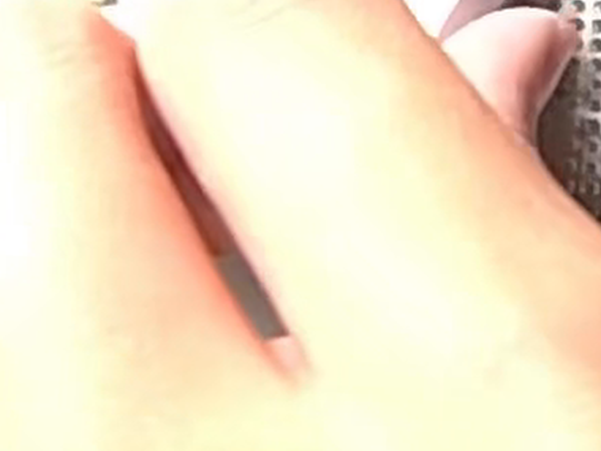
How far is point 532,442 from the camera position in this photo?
60 mm

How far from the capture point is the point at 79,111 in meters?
0.082

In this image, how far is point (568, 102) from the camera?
0.175m

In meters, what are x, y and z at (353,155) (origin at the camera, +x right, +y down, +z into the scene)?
(0.003, -0.004, 0.075)

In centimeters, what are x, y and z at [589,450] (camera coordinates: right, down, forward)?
(1.4, 1.1, 5.9)

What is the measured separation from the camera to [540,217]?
7.2cm

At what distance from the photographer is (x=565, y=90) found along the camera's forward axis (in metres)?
0.176

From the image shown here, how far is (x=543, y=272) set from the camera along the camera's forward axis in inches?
2.65

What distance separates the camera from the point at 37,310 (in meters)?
0.071

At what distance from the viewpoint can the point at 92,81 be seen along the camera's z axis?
8.5 cm

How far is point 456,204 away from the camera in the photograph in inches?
2.79
